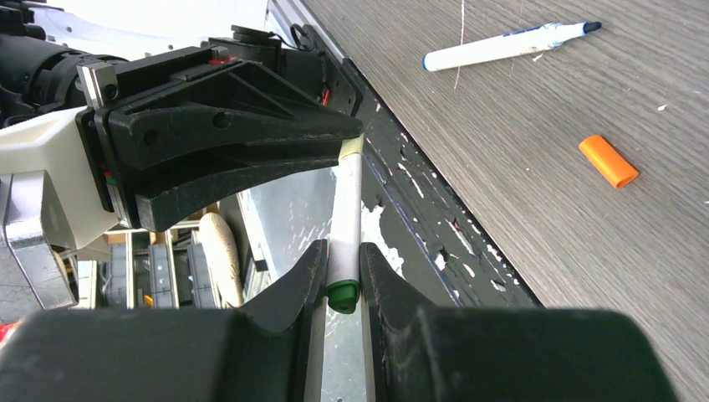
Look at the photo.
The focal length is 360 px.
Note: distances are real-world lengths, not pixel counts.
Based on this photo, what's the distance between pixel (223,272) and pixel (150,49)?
33.1 in
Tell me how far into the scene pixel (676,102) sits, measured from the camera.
6.8 in
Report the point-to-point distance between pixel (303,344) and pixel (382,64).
14.2 in
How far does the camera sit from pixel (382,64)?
14.9 in
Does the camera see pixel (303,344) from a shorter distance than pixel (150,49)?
yes
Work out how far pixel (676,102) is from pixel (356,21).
13.0 in
